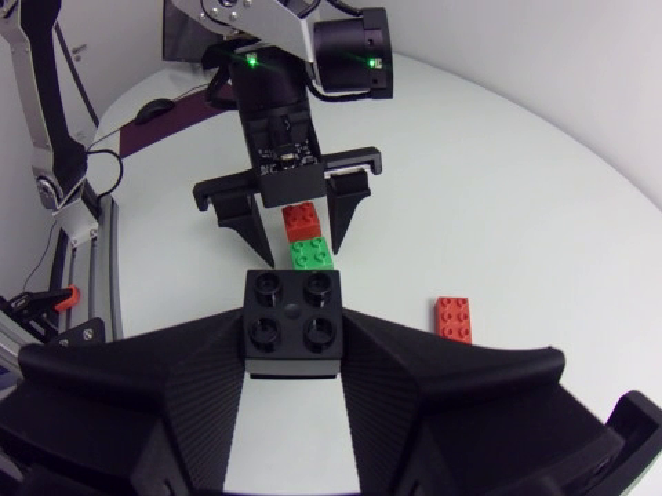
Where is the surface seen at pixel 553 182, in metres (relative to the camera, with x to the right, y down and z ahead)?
(0.368, -0.099, 0.411)

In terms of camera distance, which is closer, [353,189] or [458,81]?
[353,189]

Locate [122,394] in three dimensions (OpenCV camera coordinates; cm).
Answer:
(-3.1, 2.4, 3.7)

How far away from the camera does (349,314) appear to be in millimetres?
96

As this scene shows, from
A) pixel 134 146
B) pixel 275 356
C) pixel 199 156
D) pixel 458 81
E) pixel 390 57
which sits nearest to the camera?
pixel 275 356

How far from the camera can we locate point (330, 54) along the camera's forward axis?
0.181 meters

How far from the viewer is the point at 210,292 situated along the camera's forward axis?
1.097 ft

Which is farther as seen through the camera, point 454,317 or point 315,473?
point 454,317

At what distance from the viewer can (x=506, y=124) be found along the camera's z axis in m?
0.533

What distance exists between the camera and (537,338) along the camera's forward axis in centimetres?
26.4

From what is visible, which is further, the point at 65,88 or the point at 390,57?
the point at 65,88

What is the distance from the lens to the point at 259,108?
0.656ft

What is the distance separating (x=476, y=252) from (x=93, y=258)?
1.608 ft

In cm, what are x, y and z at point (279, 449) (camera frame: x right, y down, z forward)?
(-3.9, 17.2, 22.4)

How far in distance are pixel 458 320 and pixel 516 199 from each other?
0.236 m

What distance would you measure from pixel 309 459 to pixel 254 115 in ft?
0.897

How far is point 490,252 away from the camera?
0.340m

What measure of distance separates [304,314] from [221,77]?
8.17 inches

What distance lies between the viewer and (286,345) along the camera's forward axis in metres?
0.095

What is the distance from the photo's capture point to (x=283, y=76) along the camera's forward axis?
0.193 m

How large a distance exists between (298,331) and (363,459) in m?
0.045

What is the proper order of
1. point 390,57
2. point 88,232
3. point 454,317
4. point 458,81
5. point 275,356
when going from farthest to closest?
1. point 458,81
2. point 88,232
3. point 454,317
4. point 390,57
5. point 275,356

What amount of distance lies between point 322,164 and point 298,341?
12.0cm
